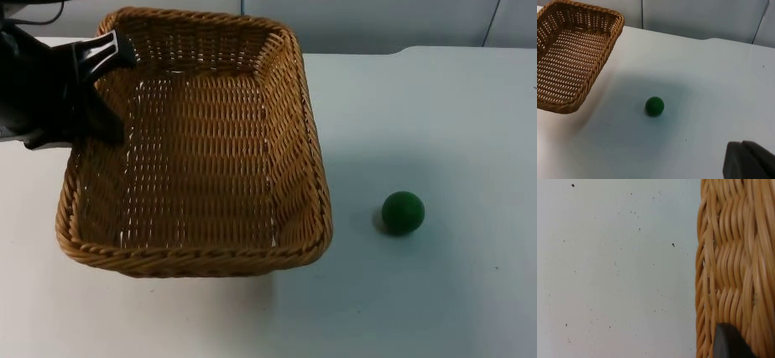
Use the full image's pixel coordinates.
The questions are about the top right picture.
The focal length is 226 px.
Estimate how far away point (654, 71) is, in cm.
65.8
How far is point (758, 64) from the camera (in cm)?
70.0
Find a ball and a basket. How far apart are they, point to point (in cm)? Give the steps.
Ball: at (655, 106), depth ≈ 51.7 cm
Basket: at (572, 55), depth ≈ 55.8 cm
Offset across the image ≈ 23.5 cm
Depth offset = 55.8 − 51.7 = 4.1 cm
Total distance = √(offset across the image² + depth offset²) = √(23.5² + 4.1²) = 23.9 cm
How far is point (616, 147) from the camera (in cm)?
47.3
